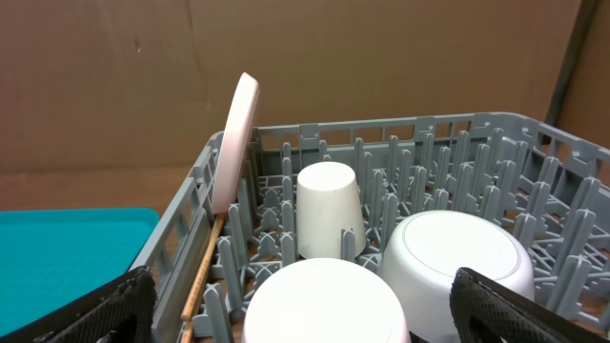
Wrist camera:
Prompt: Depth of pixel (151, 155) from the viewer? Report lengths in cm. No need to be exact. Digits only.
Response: 62

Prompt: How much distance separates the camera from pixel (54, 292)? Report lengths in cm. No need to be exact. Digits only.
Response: 34

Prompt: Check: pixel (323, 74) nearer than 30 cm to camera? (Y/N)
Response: N.

